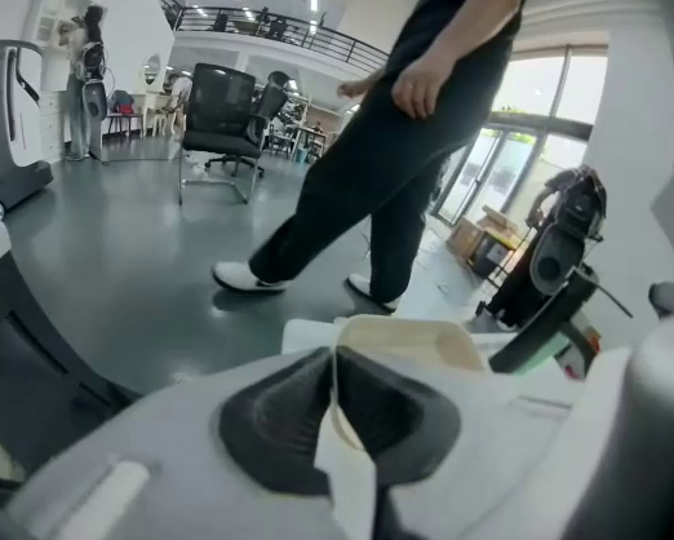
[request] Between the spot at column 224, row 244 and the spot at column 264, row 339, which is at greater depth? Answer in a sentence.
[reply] The spot at column 224, row 244 is deeper.
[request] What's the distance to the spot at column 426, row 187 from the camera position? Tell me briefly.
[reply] Estimated at 61.5 centimetres.
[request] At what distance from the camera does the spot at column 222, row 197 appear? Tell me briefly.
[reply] Depth: 129.9 centimetres.
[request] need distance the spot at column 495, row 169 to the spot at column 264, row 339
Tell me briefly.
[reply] Looks like 431.7 centimetres.
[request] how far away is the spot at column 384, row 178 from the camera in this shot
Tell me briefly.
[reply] 46.5 centimetres, roughly.
